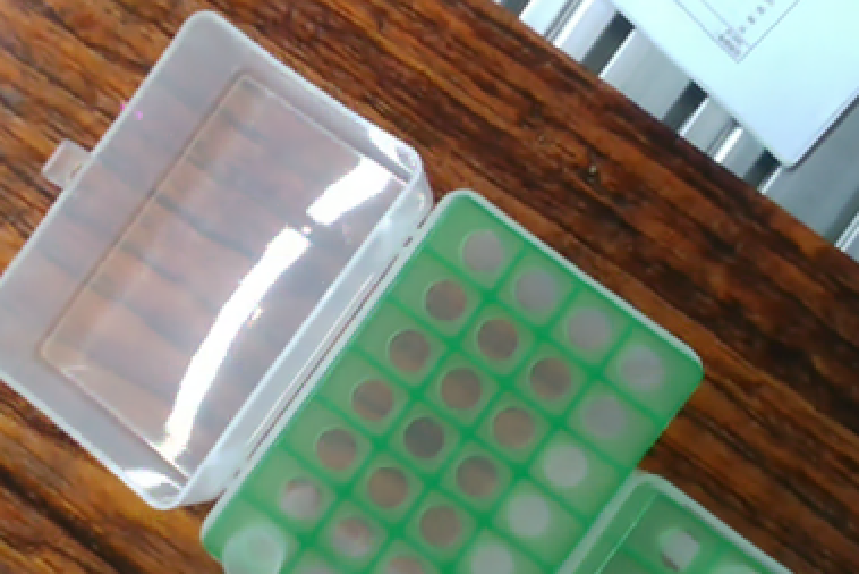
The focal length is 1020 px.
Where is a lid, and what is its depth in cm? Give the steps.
Pixel: (230, 225)
Opposite edges: (62, 427), (314, 86)
Span in pixels = sqrt((314 - 62)^2 + (427 - 86)^2) = 424 px
Actual span ≈ 17.0 cm
Distance = focal length * actual span / span in pixels = 1020 * 17.0 / 424 = 40.9 cm
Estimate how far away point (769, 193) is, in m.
0.414
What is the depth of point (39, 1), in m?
0.408
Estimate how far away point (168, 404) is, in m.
0.412
